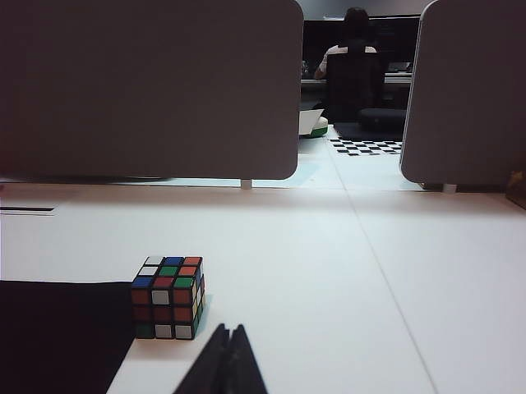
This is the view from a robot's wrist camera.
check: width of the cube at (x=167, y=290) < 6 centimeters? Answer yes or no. no
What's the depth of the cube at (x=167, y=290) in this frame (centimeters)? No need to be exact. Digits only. 34
